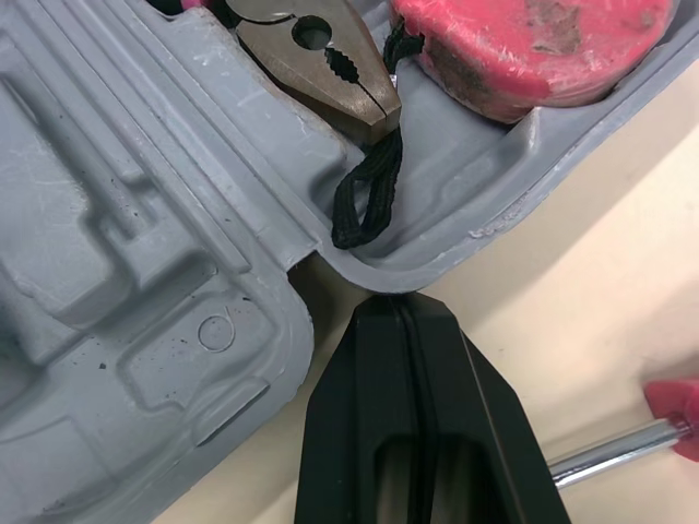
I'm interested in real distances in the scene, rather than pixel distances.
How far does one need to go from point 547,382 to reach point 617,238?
0.042 m

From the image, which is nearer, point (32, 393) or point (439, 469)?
point (439, 469)

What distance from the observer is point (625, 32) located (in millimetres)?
95

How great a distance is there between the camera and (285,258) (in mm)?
88

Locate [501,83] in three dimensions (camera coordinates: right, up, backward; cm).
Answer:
(3.4, 4.0, -9.7)

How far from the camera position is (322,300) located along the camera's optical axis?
4.14 inches

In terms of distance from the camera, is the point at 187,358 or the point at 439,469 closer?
the point at 439,469

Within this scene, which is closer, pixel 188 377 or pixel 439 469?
pixel 439 469

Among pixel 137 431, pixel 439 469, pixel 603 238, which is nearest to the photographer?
pixel 439 469

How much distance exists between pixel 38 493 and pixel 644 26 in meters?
0.161

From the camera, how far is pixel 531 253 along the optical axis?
0.351 ft

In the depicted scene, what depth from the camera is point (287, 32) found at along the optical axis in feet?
0.335

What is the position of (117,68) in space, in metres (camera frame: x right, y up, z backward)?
(-0.053, 0.044, -0.098)

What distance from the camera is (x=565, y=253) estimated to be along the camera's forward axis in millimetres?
108

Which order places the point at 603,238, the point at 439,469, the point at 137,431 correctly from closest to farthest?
the point at 439,469 → the point at 137,431 → the point at 603,238

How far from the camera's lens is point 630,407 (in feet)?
0.322

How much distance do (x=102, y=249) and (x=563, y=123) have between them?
0.344 ft

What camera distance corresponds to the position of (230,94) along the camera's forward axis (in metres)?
0.099

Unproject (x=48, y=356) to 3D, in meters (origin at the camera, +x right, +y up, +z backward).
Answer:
(-0.063, -0.020, -0.090)

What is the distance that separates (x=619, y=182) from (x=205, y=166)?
10.3 cm

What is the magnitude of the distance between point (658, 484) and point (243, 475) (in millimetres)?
91

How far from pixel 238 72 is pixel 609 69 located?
0.083 meters

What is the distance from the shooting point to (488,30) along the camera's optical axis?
97 mm
